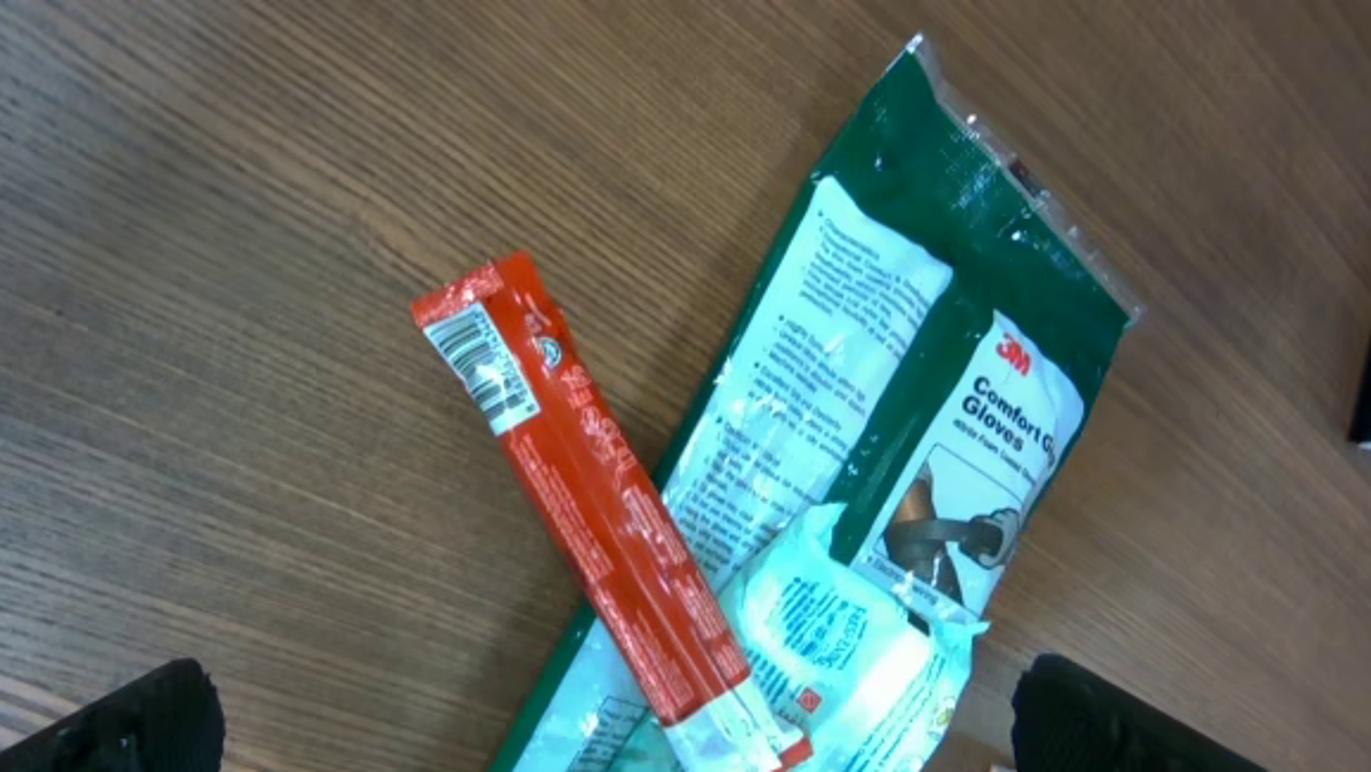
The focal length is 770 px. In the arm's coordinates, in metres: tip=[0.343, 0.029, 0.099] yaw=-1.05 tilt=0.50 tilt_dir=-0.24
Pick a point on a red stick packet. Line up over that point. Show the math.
Red stick packet: pixel (490, 321)
Going straight down, the gripper lands at: (464, 517)
Error right in the picture ≈ 0.007 m
Error up in the picture ≈ 0.050 m
Picture right, in the arm's axes = (cos(yaw), sin(yaw)) = (cos(-1.05), sin(-1.05)) = (0.498, -0.867)
Picture up, in the arm's axes = (-sin(yaw), cos(yaw)) = (0.867, 0.498)
Move = error right × picture right + error up × picture up = 0.007 × (0.498, -0.867) + 0.050 × (0.867, 0.498) = (0.047, 0.019) m
Goal = tip + move = (0.343, 0.029) + (0.047, 0.019) = (0.390, 0.048) m
Distance to move = √(0.047² + 0.019²) = 0.051 m
Lined up to begin with (within 0.02 m)? 0.051 ≥ 0.02, so no
